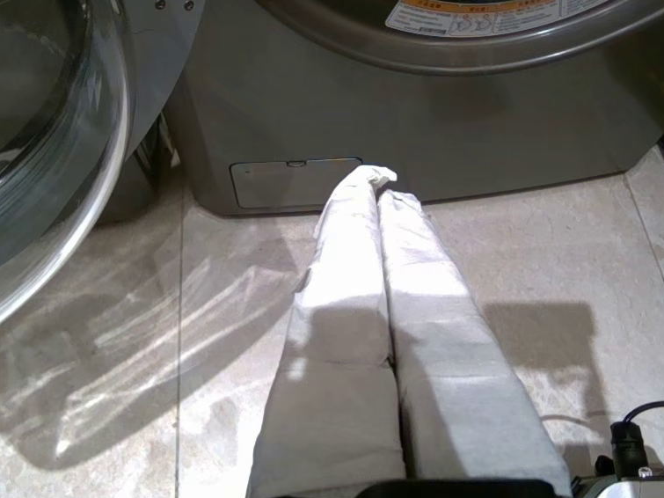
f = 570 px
The spot at (88,281) sits 746 mm from the camera.
The estimated depth of the spot at (127,351) from the camera is 711 mm.
From the viewpoint of this photo, the spot at (139,372) is 700 mm away.
